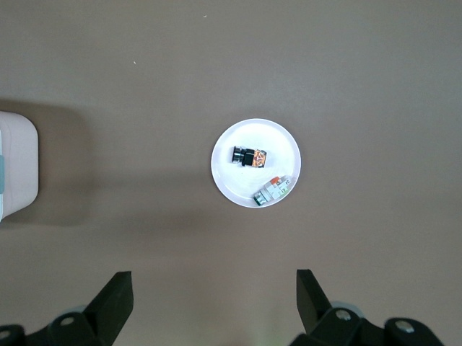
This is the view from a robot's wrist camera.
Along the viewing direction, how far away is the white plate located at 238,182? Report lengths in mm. 593mm
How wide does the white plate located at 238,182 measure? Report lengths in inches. 7.3in
